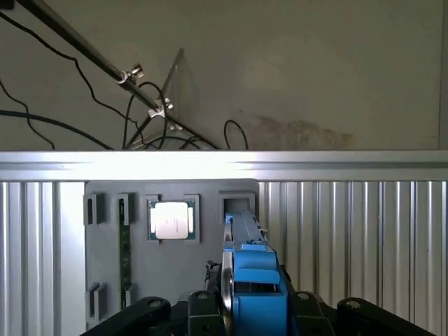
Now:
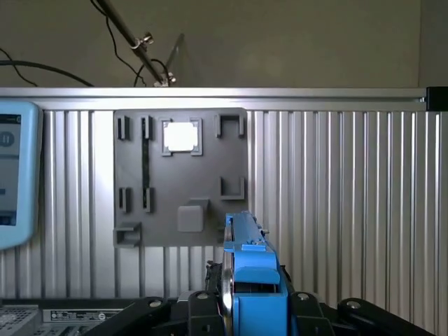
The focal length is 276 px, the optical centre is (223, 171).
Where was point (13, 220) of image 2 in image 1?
out of view
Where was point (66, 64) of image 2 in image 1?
[55, 81]
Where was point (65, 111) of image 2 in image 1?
[22, 182]
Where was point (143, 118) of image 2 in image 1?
[121, 199]
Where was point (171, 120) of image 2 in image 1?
[160, 198]
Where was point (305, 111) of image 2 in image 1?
[334, 182]
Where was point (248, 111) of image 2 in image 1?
[261, 182]
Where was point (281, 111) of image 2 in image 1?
[301, 182]
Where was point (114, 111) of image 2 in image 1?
[85, 182]
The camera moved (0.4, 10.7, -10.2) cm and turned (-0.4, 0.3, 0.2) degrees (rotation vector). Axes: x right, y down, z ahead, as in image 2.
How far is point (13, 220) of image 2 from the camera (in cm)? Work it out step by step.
Same point in image 1: out of view, so can't triangulate
Estimated depth ≈ 39.8 cm
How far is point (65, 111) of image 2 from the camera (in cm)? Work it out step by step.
Same point in image 1: (22, 182)
Lens distortion: small
Corrected for the turn = (22, 182) rotated by (0.4, -0.3, -0.2) degrees = (20, 181)
Shift in y = 181 - 111 = 70 px
Pixels from centre = 181 - 171 = 10 px
Depth = (focal length × move down - pixels from centre × move ahead) / shift = (276 × 10.7 - 10 × (-10.2)) / 70 = (2953.2 - (-102)) / 70 = 3055.2 / 70 = 43.6 cm
